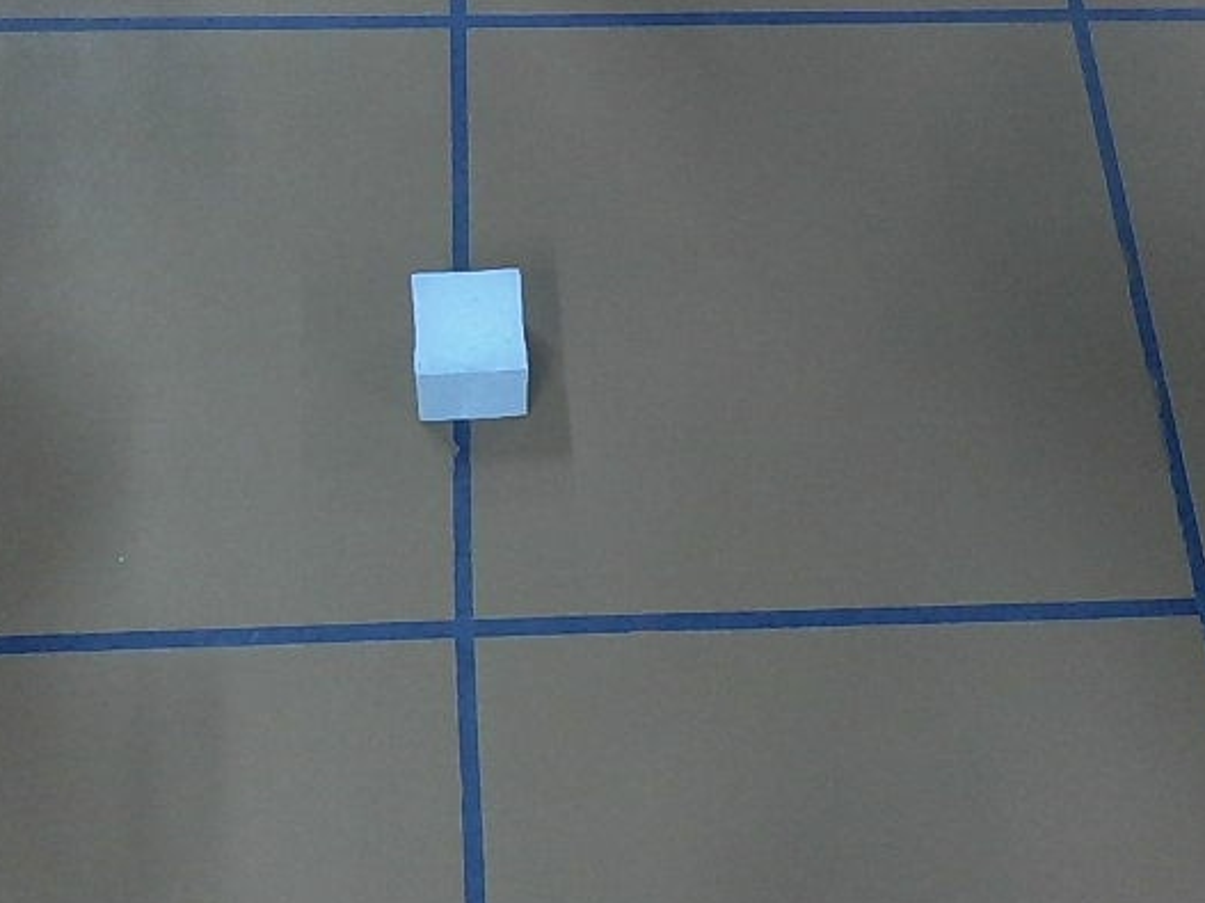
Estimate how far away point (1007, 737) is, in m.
0.822
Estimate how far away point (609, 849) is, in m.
0.787
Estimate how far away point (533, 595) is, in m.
0.843
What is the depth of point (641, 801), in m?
0.802
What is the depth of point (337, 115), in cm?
96.2
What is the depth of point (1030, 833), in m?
0.806
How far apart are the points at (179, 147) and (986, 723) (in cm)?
56.9
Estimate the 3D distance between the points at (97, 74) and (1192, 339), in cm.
67.7
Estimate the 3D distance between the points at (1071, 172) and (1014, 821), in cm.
40.3
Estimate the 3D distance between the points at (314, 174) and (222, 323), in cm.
11.1
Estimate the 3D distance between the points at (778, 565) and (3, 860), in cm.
42.3
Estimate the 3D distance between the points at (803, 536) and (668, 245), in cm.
19.5
